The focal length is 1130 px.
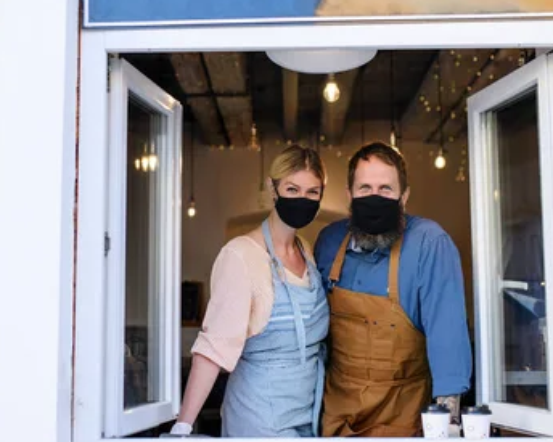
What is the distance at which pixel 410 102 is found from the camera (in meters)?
10.6

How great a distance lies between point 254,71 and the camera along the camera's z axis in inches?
345

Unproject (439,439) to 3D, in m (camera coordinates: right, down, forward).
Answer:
(0.50, 0.67, 3.46)

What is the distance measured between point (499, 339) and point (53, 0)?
2.04m

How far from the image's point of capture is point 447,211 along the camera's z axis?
36.5ft

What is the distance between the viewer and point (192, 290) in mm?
10978

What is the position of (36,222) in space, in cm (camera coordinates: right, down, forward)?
(-70, 0, 334)

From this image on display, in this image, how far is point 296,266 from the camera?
15.0 ft

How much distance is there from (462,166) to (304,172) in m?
6.63

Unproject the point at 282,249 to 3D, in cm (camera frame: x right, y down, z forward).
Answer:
(2, 12, 454)

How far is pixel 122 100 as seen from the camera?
3681 millimetres

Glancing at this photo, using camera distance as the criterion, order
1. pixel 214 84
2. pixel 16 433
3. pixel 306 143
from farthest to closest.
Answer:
pixel 306 143 > pixel 214 84 > pixel 16 433

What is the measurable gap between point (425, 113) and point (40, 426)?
764 centimetres

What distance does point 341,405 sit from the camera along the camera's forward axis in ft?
15.2

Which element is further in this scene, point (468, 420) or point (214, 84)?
point (214, 84)

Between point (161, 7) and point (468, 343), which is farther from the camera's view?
point (468, 343)

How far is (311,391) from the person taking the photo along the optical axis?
14.8 feet

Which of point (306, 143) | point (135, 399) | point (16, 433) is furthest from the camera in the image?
point (306, 143)

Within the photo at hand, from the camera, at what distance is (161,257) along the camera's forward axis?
4362 millimetres

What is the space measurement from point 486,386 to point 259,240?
3.43ft

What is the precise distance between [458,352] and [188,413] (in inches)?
40.8

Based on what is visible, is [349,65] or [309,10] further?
[349,65]

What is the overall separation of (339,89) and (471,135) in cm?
461
